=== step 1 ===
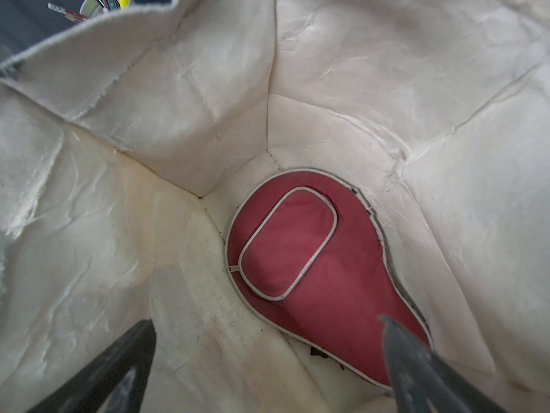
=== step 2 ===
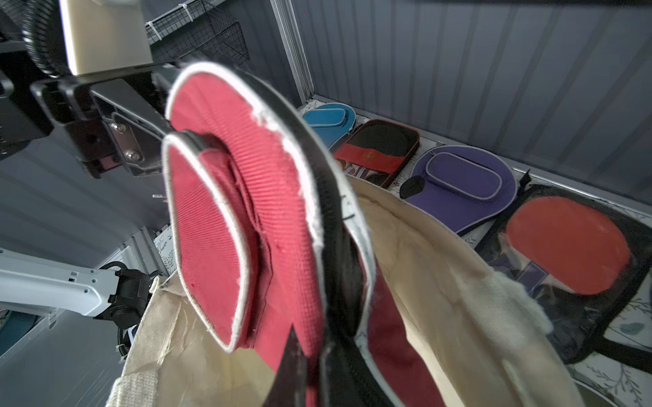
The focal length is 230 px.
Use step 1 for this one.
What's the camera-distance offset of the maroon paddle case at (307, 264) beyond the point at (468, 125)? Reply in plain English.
Taking the point at (468, 125) as the reference, the maroon paddle case at (307, 264) is farther away by 13.3 cm.
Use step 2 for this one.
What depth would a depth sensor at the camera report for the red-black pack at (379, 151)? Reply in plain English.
The range from the camera to the red-black pack at (379, 151) is 59.7 cm.
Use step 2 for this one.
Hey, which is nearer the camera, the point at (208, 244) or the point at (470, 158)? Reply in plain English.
Checking the point at (208, 244) against the point at (470, 158), the one with less depth is the point at (208, 244).
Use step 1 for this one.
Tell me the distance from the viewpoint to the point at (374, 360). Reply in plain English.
Seen from the camera, the point at (374, 360) lies at a depth of 26.0 cm.
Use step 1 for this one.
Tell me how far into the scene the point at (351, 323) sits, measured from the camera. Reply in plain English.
Measured from the camera, the point at (351, 323) is 27.3 cm away.
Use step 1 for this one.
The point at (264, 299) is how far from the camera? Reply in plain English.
The point at (264, 299) has a depth from the camera of 30.2 cm.
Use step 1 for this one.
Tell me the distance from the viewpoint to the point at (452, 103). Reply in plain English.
From the lens, the point at (452, 103) is about 16.2 cm away.
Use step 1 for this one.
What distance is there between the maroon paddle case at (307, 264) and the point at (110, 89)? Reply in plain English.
The vector from the maroon paddle case at (307, 264) to the point at (110, 89) has a length of 25.3 cm.
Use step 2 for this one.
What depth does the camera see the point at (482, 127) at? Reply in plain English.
Seen from the camera, the point at (482, 127) lies at a depth of 52.5 cm.
